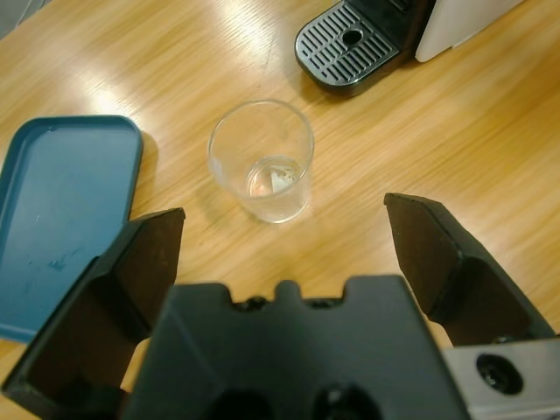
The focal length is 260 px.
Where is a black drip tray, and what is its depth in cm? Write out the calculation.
Location: (341, 48)
Endpoints: (313, 78), (369, 21)
Apparent size = √((369 - 313)² + (78 - 21)²) = 80 px
True size ≈ 7.9 cm
Distance from the camera = focal length · true size / apparent size = 260 · 7.9 / 80 = 25.7 cm
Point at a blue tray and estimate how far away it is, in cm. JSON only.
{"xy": [68, 175], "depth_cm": 28.3}
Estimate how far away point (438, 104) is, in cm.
24.8
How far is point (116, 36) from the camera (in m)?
0.318
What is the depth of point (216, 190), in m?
0.260
